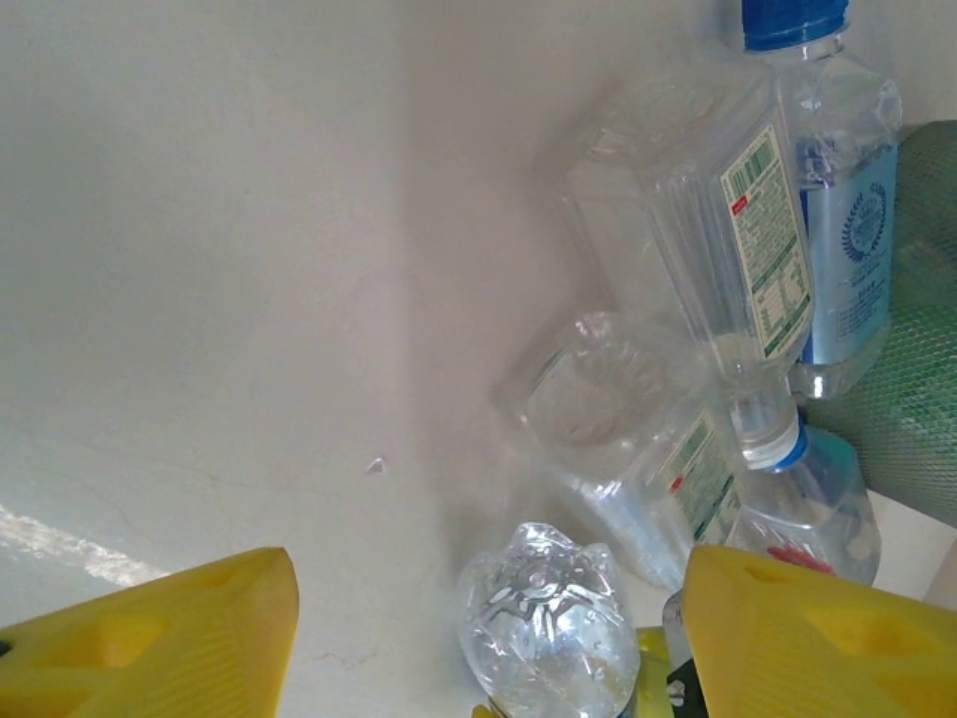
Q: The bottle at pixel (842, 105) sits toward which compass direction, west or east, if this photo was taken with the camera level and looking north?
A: east
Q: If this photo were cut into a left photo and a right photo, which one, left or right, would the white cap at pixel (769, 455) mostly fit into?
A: right
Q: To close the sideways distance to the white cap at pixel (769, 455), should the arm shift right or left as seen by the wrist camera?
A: right
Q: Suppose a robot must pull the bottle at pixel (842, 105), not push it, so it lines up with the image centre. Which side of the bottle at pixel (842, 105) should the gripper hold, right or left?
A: left
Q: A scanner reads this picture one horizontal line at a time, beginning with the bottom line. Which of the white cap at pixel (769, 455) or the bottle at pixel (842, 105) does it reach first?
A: the white cap
